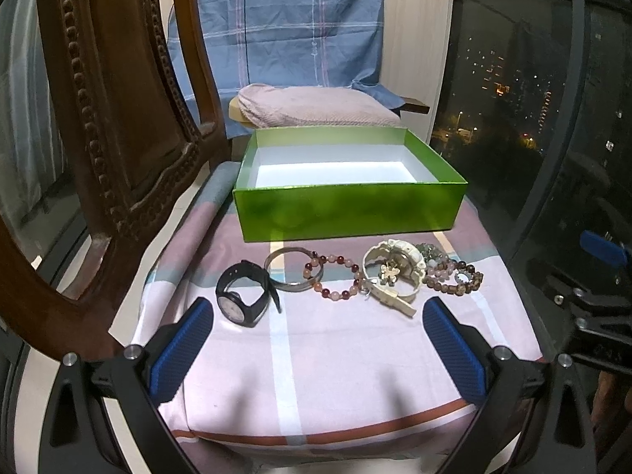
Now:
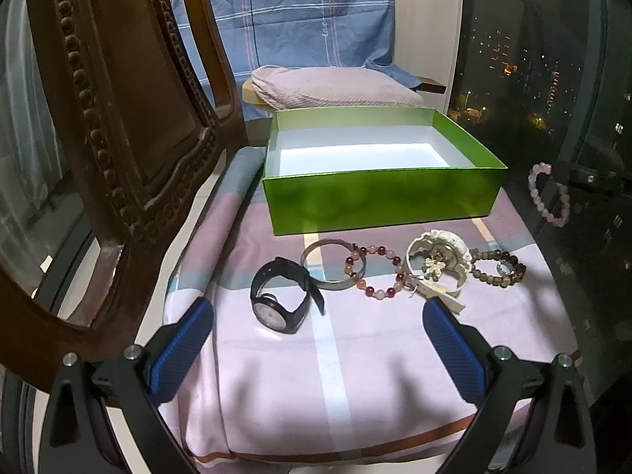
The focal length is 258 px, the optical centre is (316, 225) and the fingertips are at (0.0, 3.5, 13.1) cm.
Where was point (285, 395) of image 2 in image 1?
[241, 380]
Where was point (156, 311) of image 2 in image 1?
[134, 297]
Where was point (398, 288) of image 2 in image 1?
[353, 291]
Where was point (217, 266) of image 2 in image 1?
[191, 265]
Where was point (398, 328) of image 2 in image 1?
[350, 327]
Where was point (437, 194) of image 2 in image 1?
[401, 207]
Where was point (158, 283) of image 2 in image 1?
[137, 275]
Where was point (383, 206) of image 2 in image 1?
[348, 218]
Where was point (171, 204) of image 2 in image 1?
[153, 209]
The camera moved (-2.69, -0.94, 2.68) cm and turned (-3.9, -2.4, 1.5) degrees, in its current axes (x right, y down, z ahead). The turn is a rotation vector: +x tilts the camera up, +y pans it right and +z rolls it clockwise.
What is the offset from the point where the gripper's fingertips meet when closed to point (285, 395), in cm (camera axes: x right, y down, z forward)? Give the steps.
In image 1: (241, 380)
Lens distortion: noticeable, but triangulation still works here
With the camera's turn undone = (241, 380) rotated by (3.9, 2.4, -1.5) degrees = (259, 357)
Disparity in y = 357 - 395 = -38 px
Pixels from centre = 357 - 225 = 132 px
Depth = (focal length × move down - pixels from centre × move ahead) / disparity = (258 × (-0.94) - 132 × 2.68) / (-38) = (-242.52 - 353.76) / (-38) = -596.28 / (-38) = 15.7 cm
Right of the camera ≈ -2.2 cm
Down from the camera ≈ 12.3 cm
Offset = (right, down, depth) - fingertips = (-2.2, 12.3, 15.7) - (0.0, 3.5, 13.1) = (-2.2, 8.8, 2.6) cm
Between the fingers? no
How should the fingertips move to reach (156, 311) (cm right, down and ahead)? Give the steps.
In image 1: (134, 297)
Lens distortion: too large to triangulate
Depth ≈ 15.5 cm
Right of the camera ≈ -11.8 cm
Down from the camera ≈ 6.3 cm
Offset = (right, down, depth) - fingertips = (-11.8, 6.3, 15.5) - (0.0, 3.5, 13.1) = (-11.8, 2.8, 2.4) cm
Between the fingers? no
